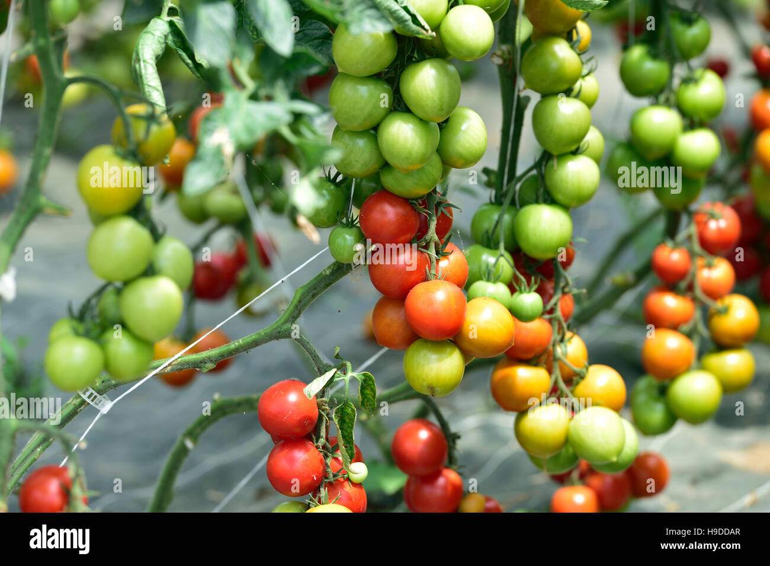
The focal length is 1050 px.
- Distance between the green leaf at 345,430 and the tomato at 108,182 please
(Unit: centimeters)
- about 21.0 centimeters
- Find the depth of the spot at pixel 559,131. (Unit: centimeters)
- about 70.9 centimeters
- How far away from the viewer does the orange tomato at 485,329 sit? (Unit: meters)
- about 0.645 meters
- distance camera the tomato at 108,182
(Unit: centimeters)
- about 64.4 centimeters
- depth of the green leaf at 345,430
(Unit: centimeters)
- about 64.2 centimeters
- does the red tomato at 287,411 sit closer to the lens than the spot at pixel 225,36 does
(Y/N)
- N
